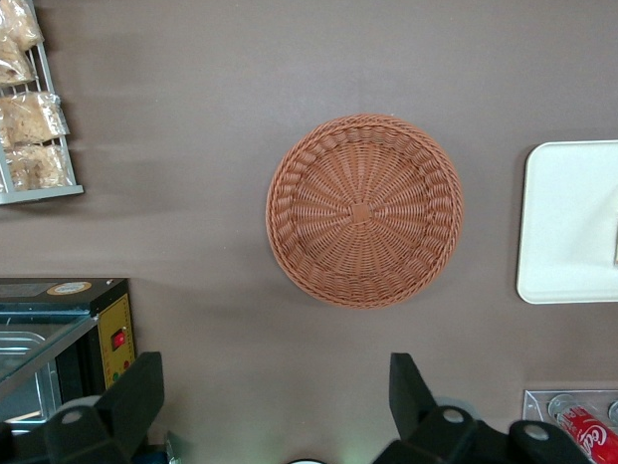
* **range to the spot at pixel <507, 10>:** 56.6 cm.
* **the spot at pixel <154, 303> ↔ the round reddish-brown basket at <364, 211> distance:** 39.1 cm.
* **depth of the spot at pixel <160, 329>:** 67.4 cm.
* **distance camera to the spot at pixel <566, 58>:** 57.7 cm.
